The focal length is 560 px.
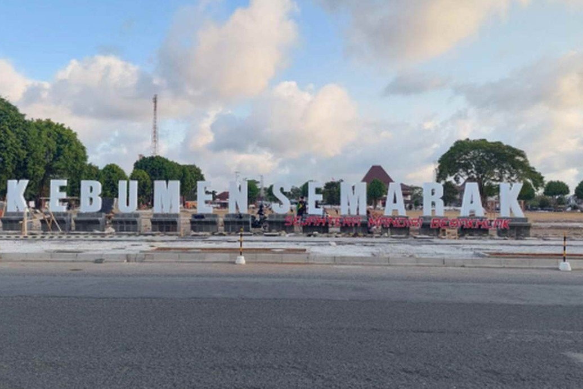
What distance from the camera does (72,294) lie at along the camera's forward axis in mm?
10645

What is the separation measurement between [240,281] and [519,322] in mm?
6214

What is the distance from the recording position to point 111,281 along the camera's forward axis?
12.5 metres

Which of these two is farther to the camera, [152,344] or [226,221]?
[226,221]

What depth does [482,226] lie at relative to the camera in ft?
97.1

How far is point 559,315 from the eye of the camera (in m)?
9.31

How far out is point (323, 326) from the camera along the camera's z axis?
8163 millimetres

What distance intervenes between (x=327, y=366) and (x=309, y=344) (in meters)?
0.85

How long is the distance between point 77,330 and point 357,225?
23217mm

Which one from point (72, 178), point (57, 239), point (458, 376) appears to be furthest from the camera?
point (72, 178)

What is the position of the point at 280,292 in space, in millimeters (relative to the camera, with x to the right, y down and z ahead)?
(-220, 1950, 11141)

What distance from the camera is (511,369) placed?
20.8ft

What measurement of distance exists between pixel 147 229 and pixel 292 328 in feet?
90.0

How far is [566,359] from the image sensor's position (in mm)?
6702

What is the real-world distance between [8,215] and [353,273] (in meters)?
23.6

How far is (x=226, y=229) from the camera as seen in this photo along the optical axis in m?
30.5

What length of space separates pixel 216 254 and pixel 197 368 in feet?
40.1

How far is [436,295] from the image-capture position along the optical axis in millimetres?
11164

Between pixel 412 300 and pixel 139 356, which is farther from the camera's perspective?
pixel 412 300

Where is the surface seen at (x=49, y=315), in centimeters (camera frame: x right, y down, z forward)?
(-377, 188, 863)

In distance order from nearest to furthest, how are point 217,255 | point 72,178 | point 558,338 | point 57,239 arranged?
point 558,338, point 217,255, point 57,239, point 72,178

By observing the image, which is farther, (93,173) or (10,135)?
(93,173)

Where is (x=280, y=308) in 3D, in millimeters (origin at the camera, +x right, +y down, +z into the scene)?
(-186, 1914, 9422)
